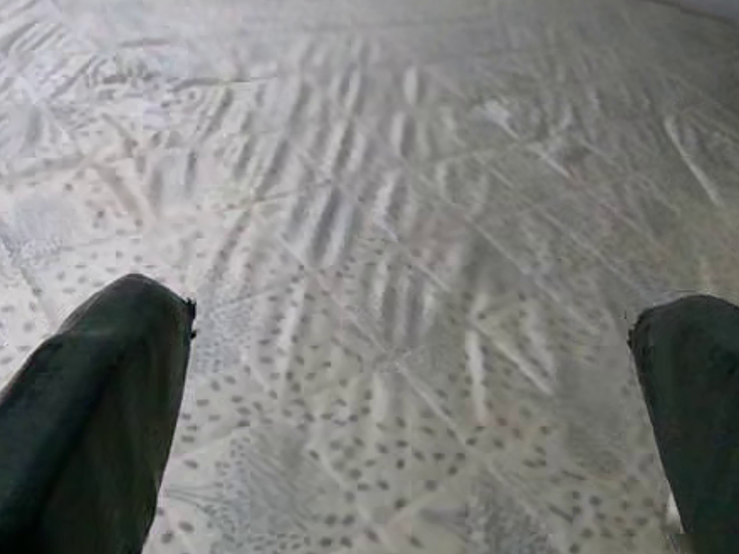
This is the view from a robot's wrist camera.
Is the point at (348, 355) out past 29 cm from the camera? True or false? -> True.
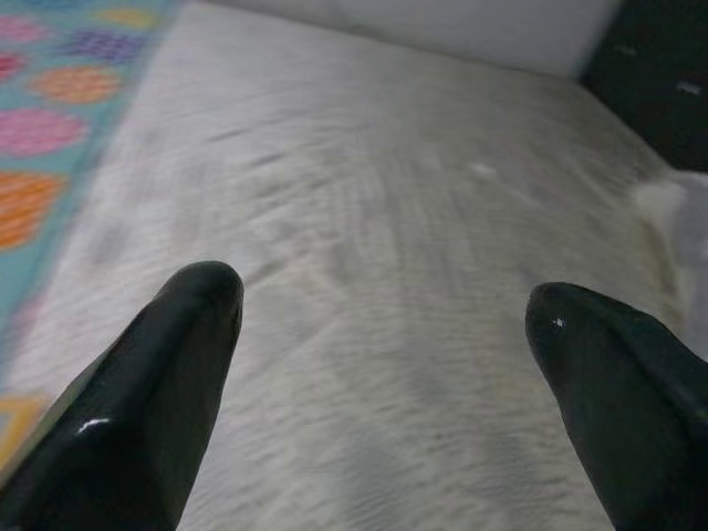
Is the point at (316, 108) out past 64 cm from the camera? True or false? -> True.
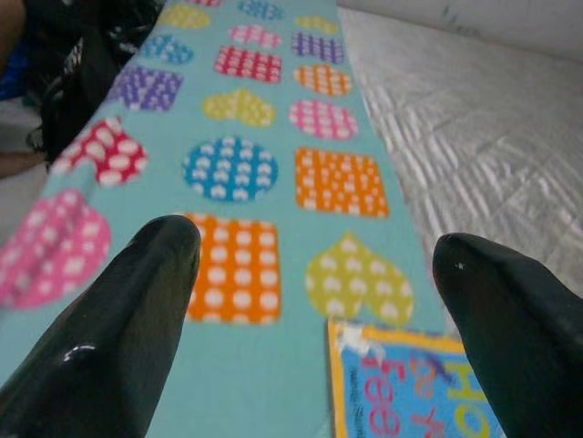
Is the point at (368, 362) out past 50 cm from the camera? True or false? -> False.
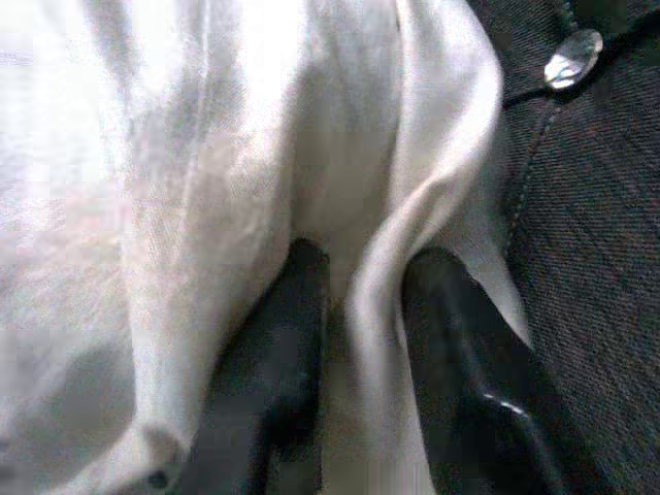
Is the point at (409, 417) out past 12 cm from the camera? True or false? -> False.
